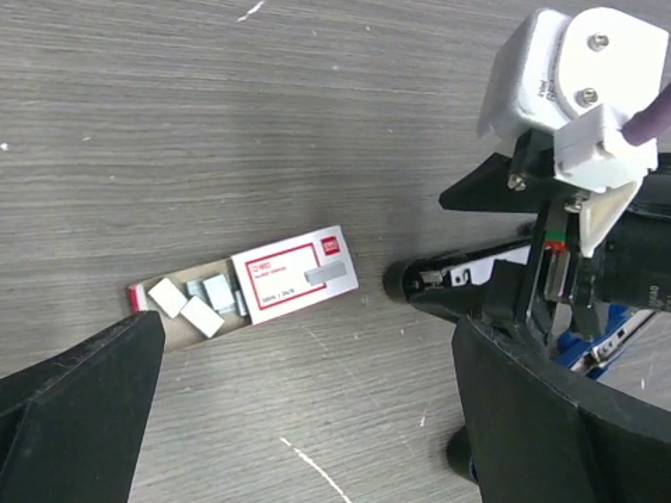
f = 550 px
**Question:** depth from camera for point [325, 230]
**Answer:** about 0.315 m

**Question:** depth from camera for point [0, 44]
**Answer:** about 0.254 m

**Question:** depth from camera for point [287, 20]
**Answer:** about 0.338 m

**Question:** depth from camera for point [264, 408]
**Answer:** about 0.294 m

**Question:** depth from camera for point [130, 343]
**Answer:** about 0.122 m

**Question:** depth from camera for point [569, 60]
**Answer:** about 0.162 m

